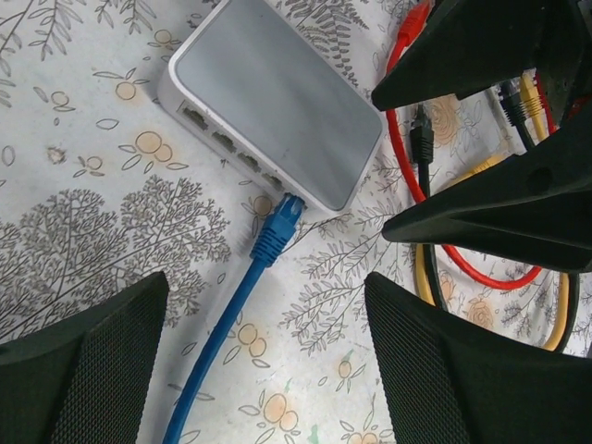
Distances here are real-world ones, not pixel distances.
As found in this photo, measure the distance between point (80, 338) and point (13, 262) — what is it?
0.081 metres

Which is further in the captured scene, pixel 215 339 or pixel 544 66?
pixel 544 66

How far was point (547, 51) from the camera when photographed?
0.180m

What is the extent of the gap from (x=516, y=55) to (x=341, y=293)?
141 millimetres

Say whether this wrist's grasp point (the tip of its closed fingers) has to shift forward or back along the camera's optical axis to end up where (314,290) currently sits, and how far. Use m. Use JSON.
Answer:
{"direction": "forward", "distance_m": 0.054}

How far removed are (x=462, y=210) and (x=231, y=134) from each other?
9.7 centimetres

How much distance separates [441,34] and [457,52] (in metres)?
0.014

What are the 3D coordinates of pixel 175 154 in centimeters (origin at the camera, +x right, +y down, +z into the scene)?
(-5.4, -3.0, 17.5)

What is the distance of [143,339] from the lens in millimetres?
117

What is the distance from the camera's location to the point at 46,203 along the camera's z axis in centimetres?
14.5

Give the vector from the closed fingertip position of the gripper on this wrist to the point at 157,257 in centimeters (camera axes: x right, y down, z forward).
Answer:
(-4.7, -0.5, 1.5)

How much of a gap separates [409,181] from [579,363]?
0.191 meters

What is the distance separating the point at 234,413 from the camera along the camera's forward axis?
17.0cm

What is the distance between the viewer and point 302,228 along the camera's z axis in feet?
0.670

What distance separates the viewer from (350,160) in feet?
0.666

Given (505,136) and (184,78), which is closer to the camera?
(184,78)

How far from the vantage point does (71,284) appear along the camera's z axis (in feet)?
0.475

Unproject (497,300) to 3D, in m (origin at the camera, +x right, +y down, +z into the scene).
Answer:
(0.138, 0.054, 0.280)

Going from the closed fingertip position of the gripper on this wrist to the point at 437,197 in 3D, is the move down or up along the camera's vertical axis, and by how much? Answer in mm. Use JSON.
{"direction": "up", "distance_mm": 30}

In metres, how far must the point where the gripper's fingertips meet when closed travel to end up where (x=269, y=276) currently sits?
0.042

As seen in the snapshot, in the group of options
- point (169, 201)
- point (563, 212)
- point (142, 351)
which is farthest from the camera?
point (169, 201)

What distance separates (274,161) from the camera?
0.588 feet

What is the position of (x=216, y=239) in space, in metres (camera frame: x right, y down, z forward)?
(-0.036, 0.008, 0.179)

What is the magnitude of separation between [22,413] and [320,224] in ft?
0.538

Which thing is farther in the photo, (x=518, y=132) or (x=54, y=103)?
(x=518, y=132)

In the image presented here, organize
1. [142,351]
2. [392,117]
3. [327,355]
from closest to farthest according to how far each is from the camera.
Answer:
[142,351]
[327,355]
[392,117]

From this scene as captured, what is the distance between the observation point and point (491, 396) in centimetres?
6.6
